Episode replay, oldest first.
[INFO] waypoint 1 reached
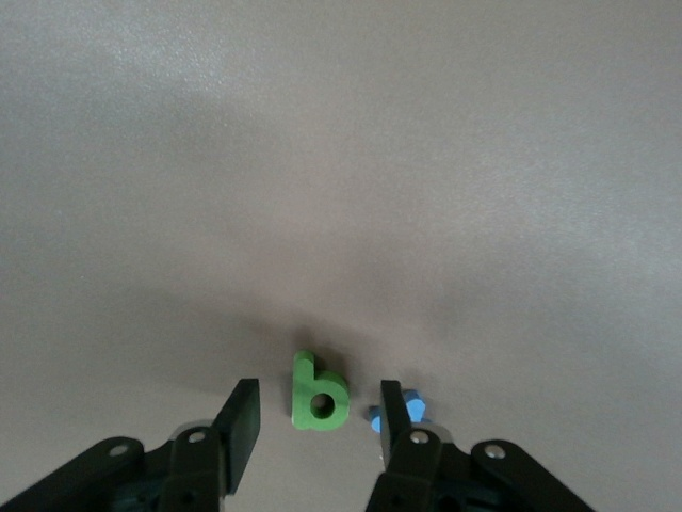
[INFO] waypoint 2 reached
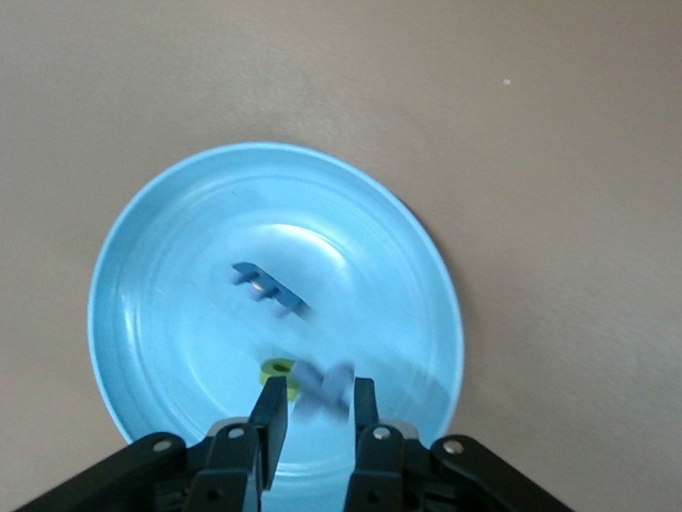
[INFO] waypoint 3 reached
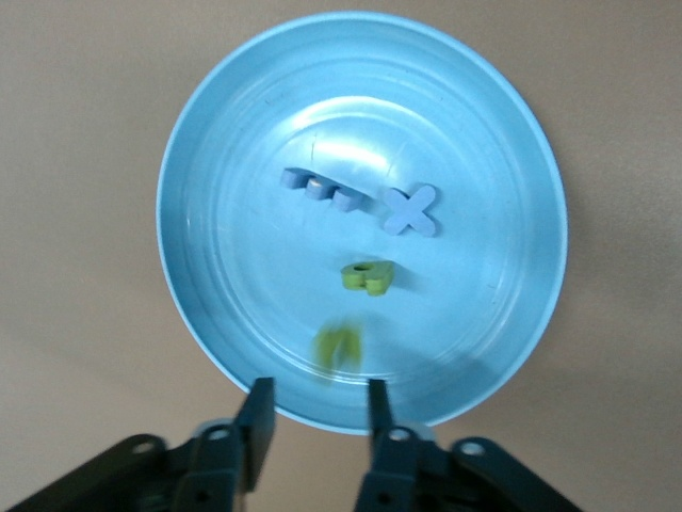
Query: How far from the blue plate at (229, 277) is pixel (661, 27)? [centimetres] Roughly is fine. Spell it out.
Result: Twenty-three centimetres
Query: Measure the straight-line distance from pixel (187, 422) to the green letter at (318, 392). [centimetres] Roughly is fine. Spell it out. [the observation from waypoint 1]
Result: Six centimetres
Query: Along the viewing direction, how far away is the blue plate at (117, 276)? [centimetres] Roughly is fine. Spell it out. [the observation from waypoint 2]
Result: Twenty-three centimetres
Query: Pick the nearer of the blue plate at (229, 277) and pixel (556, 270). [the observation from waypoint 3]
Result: Pixel (556, 270)
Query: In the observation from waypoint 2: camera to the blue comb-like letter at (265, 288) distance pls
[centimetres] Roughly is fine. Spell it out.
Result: Twenty-one centimetres
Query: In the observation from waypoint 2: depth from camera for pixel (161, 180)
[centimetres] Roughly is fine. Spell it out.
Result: Twenty-one centimetres
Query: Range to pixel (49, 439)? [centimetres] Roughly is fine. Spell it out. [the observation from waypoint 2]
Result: Twenty-seven centimetres
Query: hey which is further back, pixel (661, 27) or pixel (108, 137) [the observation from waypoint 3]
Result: Pixel (108, 137)
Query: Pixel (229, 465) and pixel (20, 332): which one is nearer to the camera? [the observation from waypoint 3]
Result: Pixel (229, 465)
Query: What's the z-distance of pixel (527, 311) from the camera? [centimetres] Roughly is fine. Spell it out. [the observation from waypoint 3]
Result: Eighteen centimetres
